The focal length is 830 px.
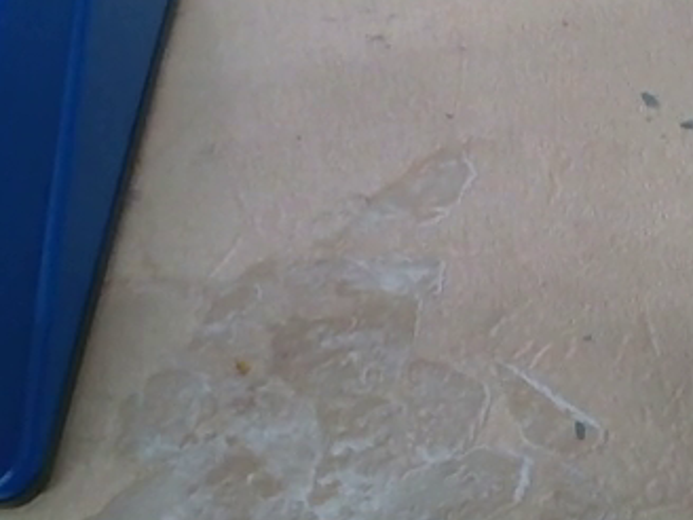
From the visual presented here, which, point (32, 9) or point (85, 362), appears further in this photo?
point (85, 362)

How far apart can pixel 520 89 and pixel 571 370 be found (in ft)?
0.23

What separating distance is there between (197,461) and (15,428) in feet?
0.10

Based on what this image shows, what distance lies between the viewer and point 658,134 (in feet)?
0.60

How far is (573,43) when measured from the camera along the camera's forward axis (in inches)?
7.81

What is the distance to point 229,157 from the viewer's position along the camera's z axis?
0.19 metres

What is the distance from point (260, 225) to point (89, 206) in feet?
0.12

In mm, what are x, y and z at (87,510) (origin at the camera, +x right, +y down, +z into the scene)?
(-45, 43, 152)

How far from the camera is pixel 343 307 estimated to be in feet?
0.55

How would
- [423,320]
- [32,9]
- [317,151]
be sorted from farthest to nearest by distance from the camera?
1. [317,151]
2. [423,320]
3. [32,9]

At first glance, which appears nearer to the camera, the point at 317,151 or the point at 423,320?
the point at 423,320

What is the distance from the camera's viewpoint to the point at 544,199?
17.7 centimetres

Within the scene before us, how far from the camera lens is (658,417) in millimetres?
151

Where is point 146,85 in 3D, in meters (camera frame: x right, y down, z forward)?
(-0.047, -0.041, 0.195)

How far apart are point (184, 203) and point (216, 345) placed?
3.5 cm

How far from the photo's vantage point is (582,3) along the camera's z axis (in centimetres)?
20.5

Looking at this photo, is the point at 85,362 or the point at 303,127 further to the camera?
the point at 303,127

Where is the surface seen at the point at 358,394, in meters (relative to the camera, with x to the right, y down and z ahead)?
(0.002, 0.025, 0.158)

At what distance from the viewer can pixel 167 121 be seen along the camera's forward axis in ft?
0.64

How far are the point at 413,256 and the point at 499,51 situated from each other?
62 mm

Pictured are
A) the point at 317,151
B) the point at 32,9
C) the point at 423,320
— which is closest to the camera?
the point at 32,9

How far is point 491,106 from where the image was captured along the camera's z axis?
190mm
